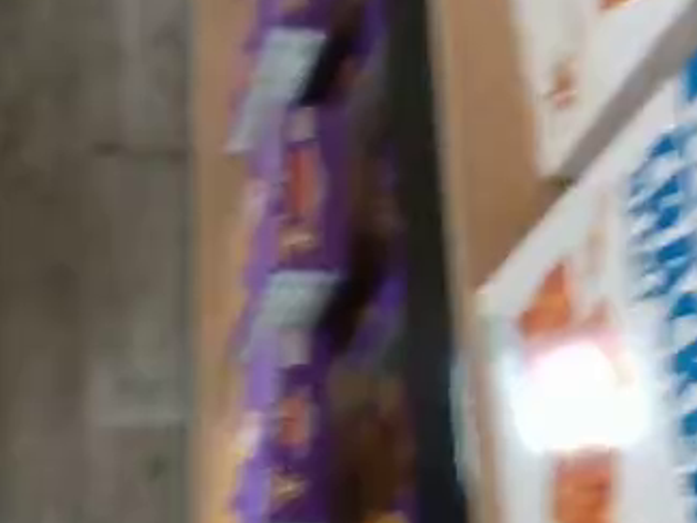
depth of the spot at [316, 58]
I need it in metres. Estimated at 1.033 metres.
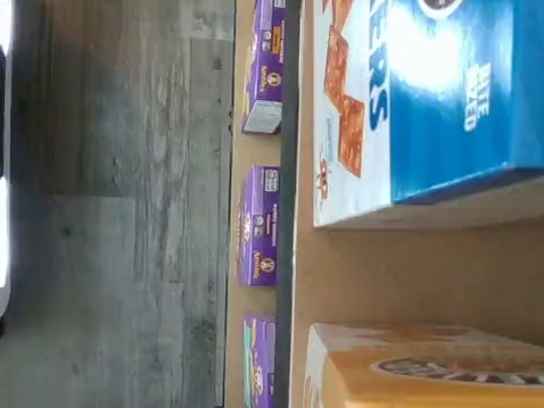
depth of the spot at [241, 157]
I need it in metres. Estimated at 0.994 metres.
